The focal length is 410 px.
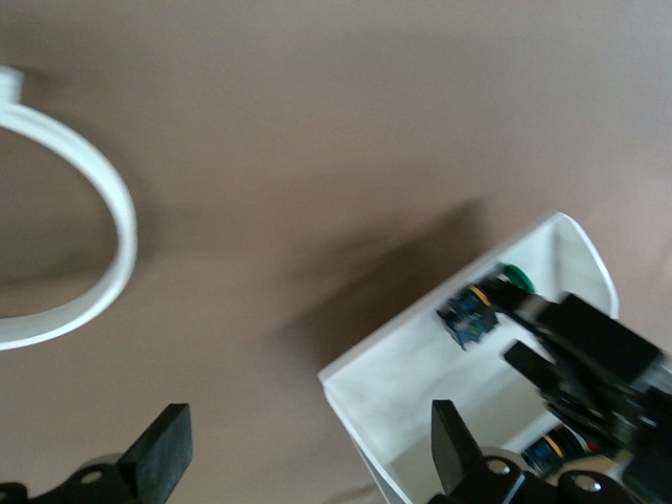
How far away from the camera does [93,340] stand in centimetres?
31.7

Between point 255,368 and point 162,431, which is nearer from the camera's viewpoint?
point 162,431

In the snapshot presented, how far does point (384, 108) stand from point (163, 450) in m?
0.282

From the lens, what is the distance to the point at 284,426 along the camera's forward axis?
47.1cm

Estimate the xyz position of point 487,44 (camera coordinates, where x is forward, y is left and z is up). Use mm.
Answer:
(334, -123, 175)

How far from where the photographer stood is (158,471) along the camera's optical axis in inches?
4.83

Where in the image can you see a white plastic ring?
(100, 263)

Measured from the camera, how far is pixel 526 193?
448 mm

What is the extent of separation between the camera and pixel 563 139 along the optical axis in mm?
429

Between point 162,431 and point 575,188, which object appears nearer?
point 162,431

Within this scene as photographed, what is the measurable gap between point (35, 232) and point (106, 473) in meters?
0.221

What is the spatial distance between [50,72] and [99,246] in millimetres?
111

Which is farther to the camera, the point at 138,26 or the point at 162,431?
the point at 138,26

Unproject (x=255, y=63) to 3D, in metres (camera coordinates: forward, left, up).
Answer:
(0.268, 0.055, 0.128)

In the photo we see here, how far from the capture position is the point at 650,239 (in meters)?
0.628

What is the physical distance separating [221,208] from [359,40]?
15.8cm

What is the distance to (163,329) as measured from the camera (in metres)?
0.338

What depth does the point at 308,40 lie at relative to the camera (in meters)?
0.274
